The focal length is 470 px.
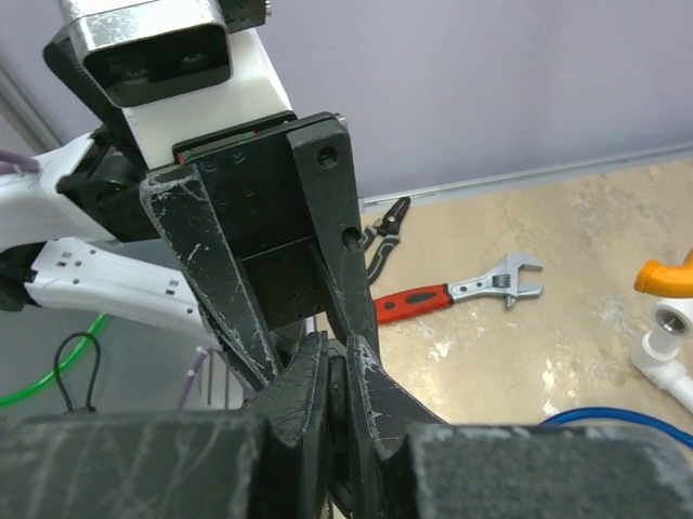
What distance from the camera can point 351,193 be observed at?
0.583ft

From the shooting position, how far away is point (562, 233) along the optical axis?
2.084 feet

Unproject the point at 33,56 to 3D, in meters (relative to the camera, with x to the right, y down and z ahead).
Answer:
(-0.350, -0.226, 0.521)

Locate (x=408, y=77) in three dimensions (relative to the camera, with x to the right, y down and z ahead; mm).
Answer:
(81, -237, 612)

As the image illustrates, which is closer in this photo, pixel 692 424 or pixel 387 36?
pixel 692 424

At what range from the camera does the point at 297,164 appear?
0.168 metres

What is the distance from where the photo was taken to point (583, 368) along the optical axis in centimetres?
52.7

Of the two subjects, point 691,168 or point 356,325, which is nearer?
point 356,325

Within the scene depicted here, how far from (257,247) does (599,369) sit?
0.477 m

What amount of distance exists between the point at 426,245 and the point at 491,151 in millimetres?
200

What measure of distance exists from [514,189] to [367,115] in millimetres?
243

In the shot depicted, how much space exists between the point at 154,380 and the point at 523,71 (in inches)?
24.48

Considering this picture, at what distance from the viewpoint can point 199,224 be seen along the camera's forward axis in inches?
6.47

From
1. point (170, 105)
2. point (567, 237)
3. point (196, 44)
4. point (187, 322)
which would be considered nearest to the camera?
point (196, 44)

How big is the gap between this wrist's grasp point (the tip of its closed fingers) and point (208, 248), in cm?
6.0

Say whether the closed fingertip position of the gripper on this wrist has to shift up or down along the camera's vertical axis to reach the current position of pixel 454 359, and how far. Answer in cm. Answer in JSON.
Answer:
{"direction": "down", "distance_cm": 9.0}

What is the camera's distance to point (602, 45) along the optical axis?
60.4cm

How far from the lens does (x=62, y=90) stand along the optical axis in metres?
0.555

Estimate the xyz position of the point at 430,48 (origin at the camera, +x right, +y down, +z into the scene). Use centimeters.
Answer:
(10.4, -26.2, 58.4)

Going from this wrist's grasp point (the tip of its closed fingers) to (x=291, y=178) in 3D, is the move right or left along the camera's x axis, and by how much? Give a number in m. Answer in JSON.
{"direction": "left", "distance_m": 0.019}

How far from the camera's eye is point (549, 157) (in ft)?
2.451

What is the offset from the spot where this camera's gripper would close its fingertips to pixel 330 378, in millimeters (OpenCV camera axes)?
(-2, -2, -43)

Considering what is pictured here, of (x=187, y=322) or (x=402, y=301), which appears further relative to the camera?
(x=402, y=301)

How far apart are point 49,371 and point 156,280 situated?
0.943 feet

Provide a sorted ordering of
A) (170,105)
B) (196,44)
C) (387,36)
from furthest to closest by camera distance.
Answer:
(387,36) → (170,105) → (196,44)

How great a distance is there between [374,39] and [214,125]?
45.6cm

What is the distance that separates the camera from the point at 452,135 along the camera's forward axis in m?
0.694
